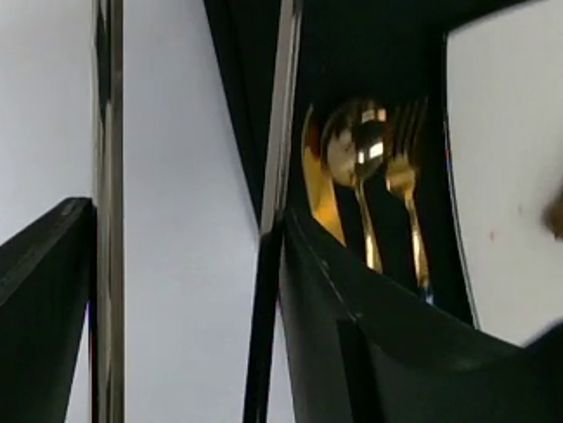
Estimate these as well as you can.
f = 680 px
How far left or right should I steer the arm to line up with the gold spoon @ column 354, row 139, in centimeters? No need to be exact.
Right 7 centimetres.

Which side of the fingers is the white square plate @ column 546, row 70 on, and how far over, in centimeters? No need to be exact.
Right 19 centimetres.

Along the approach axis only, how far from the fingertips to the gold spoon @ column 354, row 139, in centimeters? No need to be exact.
13 centimetres.

